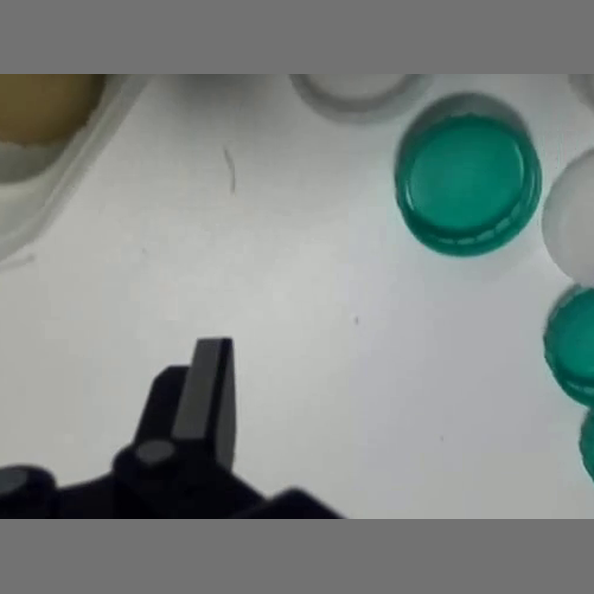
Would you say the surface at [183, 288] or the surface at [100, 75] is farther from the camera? The surface at [183, 288]
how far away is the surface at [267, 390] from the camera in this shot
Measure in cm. 25.8 cm
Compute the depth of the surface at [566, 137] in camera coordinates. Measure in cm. 22.9 cm
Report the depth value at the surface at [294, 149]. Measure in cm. 22.6 cm
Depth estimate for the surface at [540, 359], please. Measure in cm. 25.9 cm
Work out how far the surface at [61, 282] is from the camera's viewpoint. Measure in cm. 24.0 cm
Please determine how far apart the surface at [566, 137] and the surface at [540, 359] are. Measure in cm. 7.2 cm
